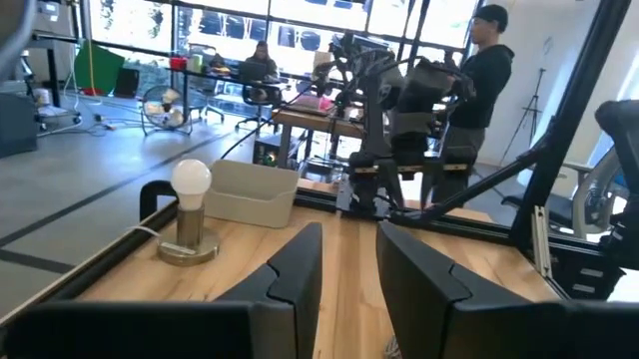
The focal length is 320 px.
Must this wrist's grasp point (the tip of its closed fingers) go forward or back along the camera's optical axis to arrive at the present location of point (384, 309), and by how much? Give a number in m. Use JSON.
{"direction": "forward", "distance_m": 0.358}

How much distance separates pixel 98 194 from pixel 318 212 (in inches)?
92.23

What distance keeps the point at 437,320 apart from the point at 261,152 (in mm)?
2640

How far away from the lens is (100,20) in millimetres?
4343

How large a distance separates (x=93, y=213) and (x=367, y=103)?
2.173 m

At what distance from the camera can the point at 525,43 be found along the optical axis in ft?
13.845

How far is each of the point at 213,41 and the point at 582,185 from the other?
14.406 ft

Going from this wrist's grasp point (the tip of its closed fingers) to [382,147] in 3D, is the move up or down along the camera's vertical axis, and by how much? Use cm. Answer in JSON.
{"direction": "up", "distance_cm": 9.7}

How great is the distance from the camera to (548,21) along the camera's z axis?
4.081m

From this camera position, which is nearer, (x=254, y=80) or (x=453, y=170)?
(x=453, y=170)

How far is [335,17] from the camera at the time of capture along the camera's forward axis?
4248 millimetres

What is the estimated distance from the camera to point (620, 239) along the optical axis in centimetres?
70.5

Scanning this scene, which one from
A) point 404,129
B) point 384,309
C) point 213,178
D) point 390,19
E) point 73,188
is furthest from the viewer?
point 390,19

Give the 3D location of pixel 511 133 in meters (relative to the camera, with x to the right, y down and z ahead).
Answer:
(2.747, -0.714, 4.643)

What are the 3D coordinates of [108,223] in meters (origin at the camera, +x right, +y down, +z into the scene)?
(-1.364, 0.265, 2.050)

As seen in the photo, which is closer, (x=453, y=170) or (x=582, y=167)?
(x=453, y=170)

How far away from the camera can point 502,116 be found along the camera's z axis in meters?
4.615

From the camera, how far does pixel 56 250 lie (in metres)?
1.733

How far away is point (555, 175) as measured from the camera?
2.175ft

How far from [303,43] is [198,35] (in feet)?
4.757

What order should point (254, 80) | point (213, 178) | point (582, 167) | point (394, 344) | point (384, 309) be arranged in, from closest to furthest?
1. point (394, 344)
2. point (384, 309)
3. point (213, 178)
4. point (582, 167)
5. point (254, 80)

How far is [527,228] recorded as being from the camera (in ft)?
2.316

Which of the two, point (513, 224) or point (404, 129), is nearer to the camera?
point (404, 129)

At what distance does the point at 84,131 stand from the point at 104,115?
50.1cm

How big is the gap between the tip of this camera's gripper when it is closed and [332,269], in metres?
0.449

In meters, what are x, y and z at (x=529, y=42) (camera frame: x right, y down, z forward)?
(2.731, -1.842, 4.202)

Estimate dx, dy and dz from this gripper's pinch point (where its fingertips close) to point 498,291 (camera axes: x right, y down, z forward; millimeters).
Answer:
(24, 2, -48)
